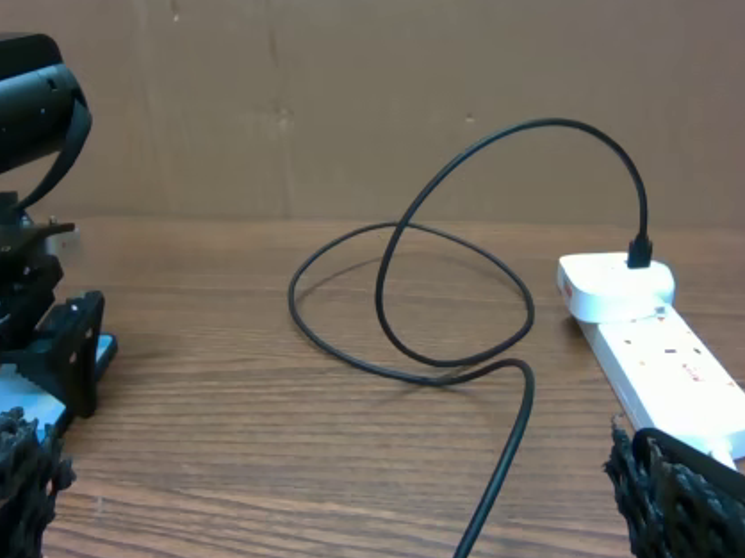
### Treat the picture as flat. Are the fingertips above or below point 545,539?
The fingertips appear above point 545,539 in the picture.

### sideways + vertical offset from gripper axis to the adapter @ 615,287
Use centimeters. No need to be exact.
Go 18 cm right and 12 cm down.

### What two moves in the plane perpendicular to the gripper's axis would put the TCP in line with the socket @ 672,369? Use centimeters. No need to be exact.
Shift 20 cm right and 14 cm down.

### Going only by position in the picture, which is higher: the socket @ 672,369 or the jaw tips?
In the picture, the socket @ 672,369 appears higher than the jaw tips.

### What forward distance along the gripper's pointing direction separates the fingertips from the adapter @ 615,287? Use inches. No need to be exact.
Something like 11 in.

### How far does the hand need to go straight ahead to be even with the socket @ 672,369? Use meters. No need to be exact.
0.21 m or so.

